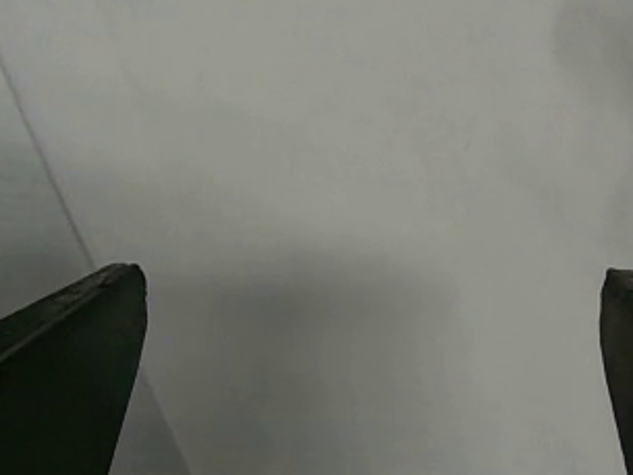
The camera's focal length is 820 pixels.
From the spot at pixel 436,330, how far is the spot at pixel 73,17?
(A) 0.246 m
(B) 0.866 m
(C) 0.131 m
(D) 0.462 m
C
From the spot at pixel 480,413, how far is the spot at pixel 407,351?
(A) 0.014 m
(B) 0.033 m
(C) 0.021 m
(D) 0.051 m
B
From the spot at pixel 202,133, how far is the spot at pixel 370,117?
(A) 0.025 m
(B) 0.046 m
B
Along the viewing direction, how far away is the spot at pixel 436,330?
(A) 0.135 m
(B) 0.242 m
B
How far does the camera sit from the spot at pixel 202,133?
(A) 0.214 m
(B) 0.328 m
A
So how much further back is the spot at pixel 407,351 than the spot at pixel 73,17, then?
(A) 0.075 m
(B) 0.041 m
(C) 0.023 m
B
how far away is the spot at pixel 484,79 from the camera in this shot
(A) 0.324 m
(B) 0.230 m
(C) 0.116 m
(D) 0.163 m
B
